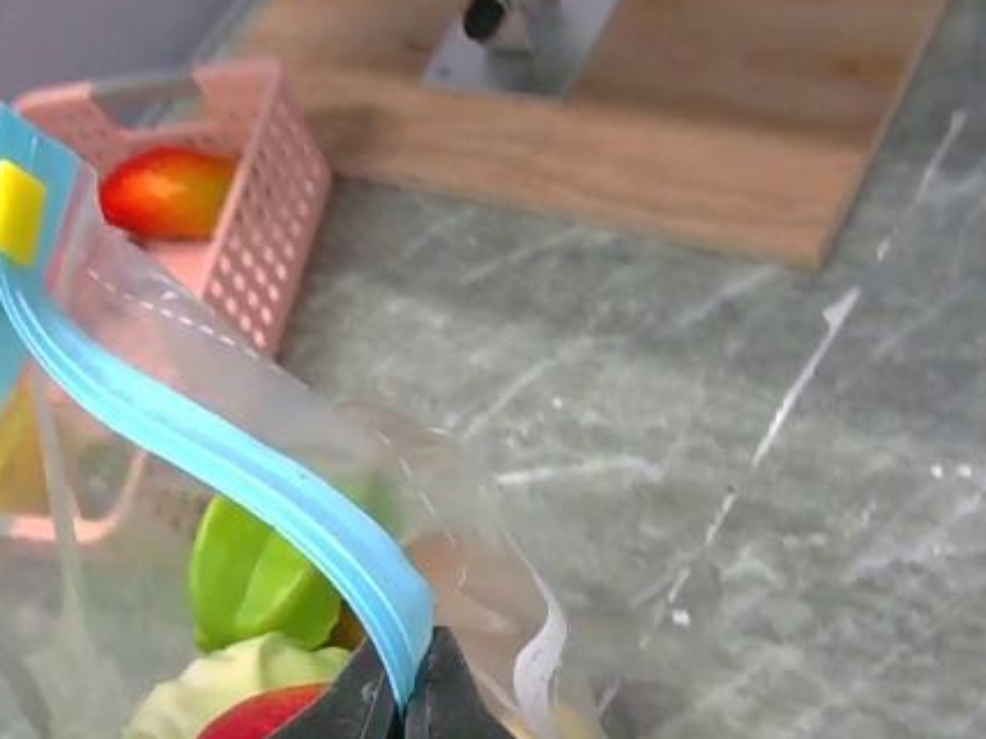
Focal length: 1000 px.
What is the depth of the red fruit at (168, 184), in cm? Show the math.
Physical size: about 5.4 cm
Opposite edges: (168, 148), (168, 238)
Apparent size = 238 - 148 = 90 px
Depth = focal length * physical size / apparent size = 1000 * 5.4 / 90 = 60.0 cm
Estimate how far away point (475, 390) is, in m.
0.515
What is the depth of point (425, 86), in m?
0.604
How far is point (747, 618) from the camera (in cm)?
41.7
